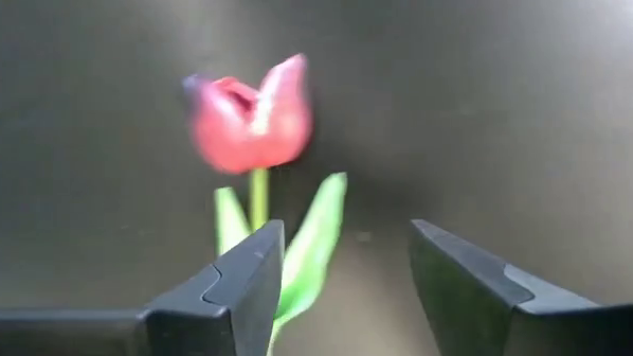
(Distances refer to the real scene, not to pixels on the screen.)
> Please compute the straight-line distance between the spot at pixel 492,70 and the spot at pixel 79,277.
roughly 225 millimeters
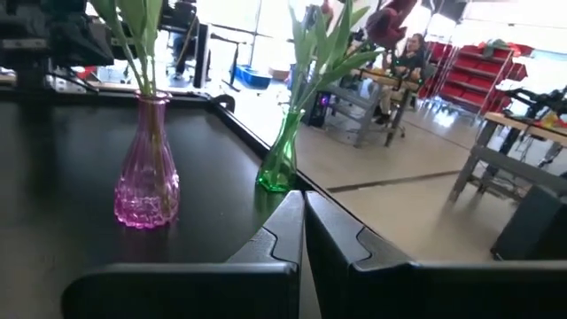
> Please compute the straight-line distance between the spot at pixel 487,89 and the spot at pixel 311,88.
roughly 6655 millimeters
